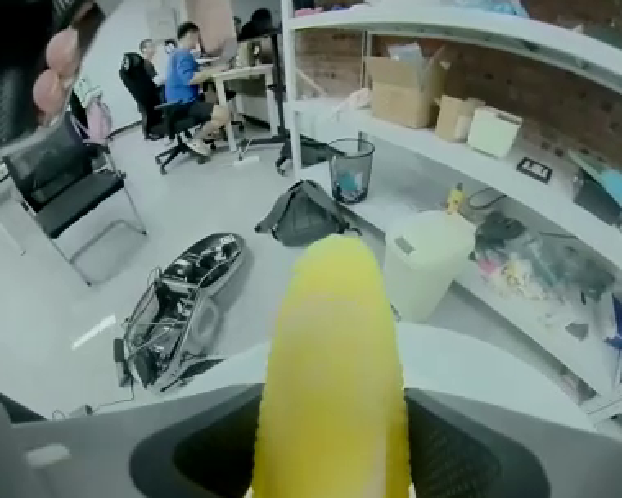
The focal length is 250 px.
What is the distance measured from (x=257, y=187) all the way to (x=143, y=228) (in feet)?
2.703

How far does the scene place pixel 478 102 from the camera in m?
0.686

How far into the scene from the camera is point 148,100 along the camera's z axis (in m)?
2.201

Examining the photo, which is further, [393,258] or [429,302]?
[429,302]

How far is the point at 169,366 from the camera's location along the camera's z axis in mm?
783

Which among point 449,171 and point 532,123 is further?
point 449,171

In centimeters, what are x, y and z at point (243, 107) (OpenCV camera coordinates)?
(-97.7, -198.6, 322.5)

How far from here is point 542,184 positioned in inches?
21.17

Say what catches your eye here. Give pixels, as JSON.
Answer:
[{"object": "corn cob", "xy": [326, 443]}]

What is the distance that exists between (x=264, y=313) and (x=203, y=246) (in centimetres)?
47.2

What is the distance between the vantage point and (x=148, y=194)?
1.903 meters

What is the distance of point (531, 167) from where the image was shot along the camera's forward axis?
0.593 meters

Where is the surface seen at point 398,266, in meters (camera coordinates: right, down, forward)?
(0.273, 0.052, 0.738)

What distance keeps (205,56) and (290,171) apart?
8.704 feet

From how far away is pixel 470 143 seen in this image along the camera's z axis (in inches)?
27.22

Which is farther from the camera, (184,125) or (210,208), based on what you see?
(184,125)

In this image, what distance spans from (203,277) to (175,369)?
0.364 meters

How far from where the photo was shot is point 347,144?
1.180m
